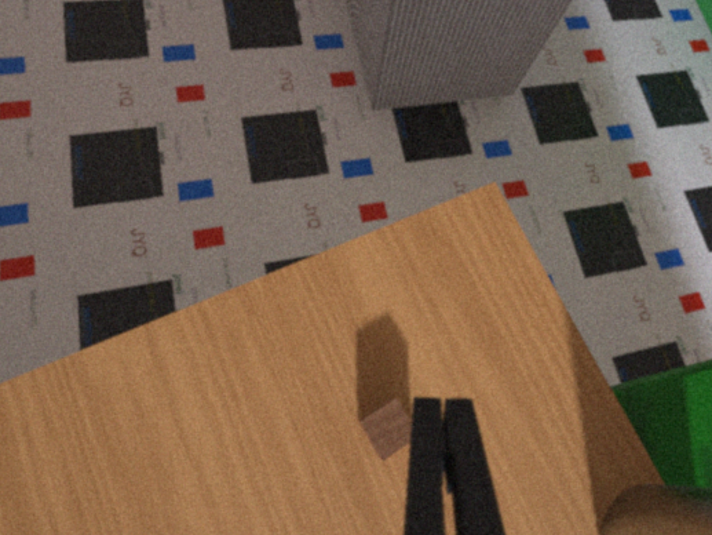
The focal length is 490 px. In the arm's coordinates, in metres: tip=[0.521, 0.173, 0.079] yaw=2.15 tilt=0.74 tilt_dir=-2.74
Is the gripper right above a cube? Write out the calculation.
Cube: at (387, 428)
Where the gripper would land if lowered vertically: (391, 411)
Error right in the image ≈ -0.002 m
Error up in the image ≈ -0.006 m
Image right, in the arm's axes = (cos(yaw), sin(yaw)) = (cos(2.15), sin(2.15)) = (-0.547, 0.837)
Image up, in the arm's axes = (-sin(yaw), cos(yaw)) = (-0.837, -0.547)
Move = error right × image right + error up × image up = -0.002 × (-0.547, 0.837) + (-0.006) × (-0.837, -0.547) = (0.006, 0.002) m
New position = tip + move = (0.521, 0.173) + (0.006, 0.002) = (0.527, 0.175) m
Distance to move = √(0.006² + 0.002²) = 0.006 m
Lined up (within 0.02 m)? 0.006 < 0.02, so yes
